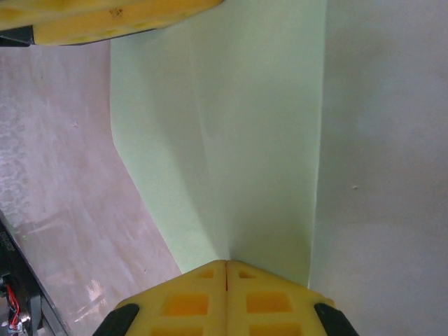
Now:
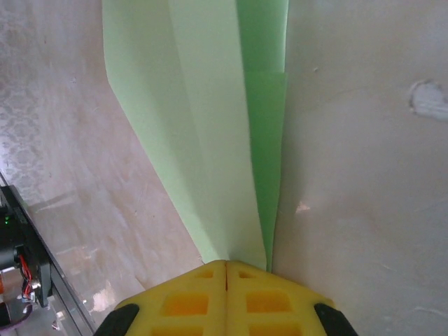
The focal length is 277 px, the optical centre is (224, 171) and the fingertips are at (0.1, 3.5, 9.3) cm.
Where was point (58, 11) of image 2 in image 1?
[59, 53]
